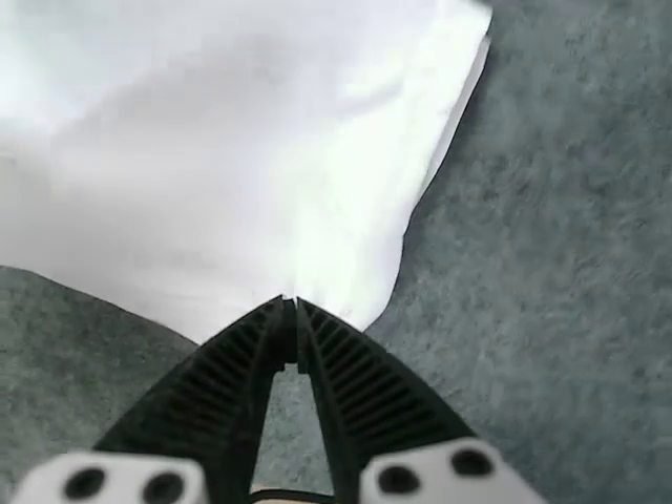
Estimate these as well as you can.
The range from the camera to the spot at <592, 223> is 0.197 metres.
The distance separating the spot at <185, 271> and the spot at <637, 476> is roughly 0.224 metres.
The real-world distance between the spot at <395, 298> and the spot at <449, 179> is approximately 0.055 metres.
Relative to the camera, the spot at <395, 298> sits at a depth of 0.203 metres.
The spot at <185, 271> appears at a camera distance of 0.201 metres.
